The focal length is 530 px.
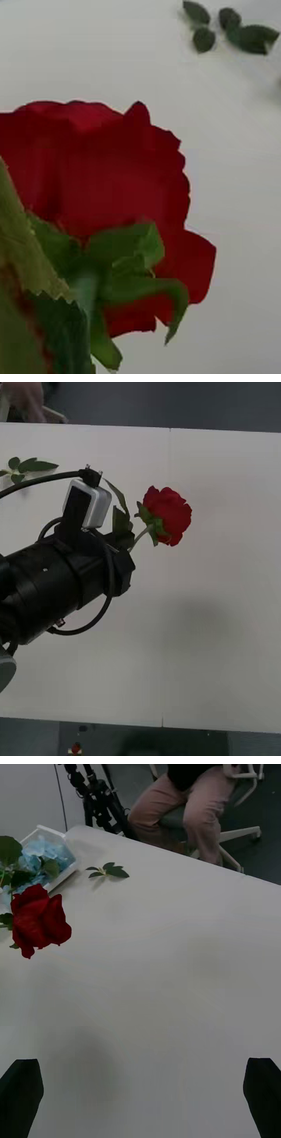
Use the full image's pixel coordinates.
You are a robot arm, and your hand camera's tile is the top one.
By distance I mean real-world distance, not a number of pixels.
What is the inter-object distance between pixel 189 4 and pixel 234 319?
418mm

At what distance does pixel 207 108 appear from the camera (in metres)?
0.586

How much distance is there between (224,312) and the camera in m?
0.441

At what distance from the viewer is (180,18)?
680 millimetres

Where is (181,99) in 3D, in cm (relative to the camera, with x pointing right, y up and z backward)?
(4.4, 9.7, -58.4)

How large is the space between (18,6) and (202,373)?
0.446 metres

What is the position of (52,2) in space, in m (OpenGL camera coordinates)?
(-0.108, 0.227, -0.628)

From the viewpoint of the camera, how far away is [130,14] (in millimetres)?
657

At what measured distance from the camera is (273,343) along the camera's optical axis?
0.437 m

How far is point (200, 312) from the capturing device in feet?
1.424

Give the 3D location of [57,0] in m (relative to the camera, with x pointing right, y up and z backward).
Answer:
(-0.102, 0.230, -0.631)

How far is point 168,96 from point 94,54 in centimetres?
9.7

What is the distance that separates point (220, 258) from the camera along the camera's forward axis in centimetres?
47.2

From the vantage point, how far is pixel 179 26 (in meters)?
0.669

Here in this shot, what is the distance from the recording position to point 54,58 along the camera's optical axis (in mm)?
567
